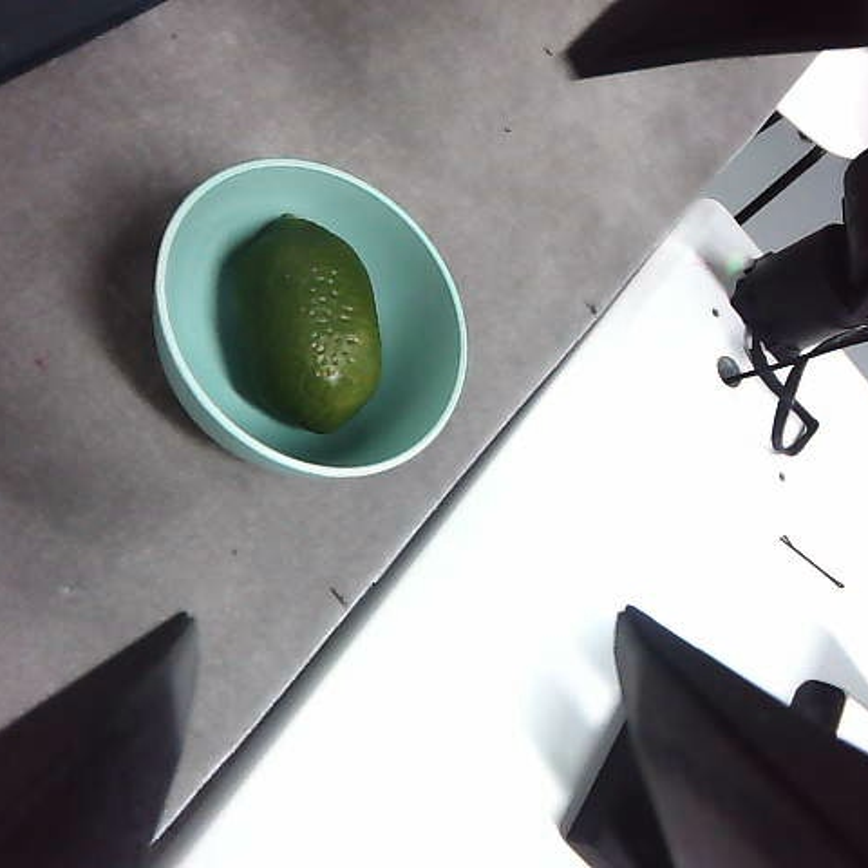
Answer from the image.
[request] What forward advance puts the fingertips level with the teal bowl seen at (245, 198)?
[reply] 0.214 meters
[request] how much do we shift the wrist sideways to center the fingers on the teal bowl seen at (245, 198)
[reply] left: 0.063 meters
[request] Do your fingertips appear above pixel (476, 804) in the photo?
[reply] yes
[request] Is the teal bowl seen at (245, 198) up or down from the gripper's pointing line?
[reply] up
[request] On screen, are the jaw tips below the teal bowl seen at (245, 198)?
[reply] yes
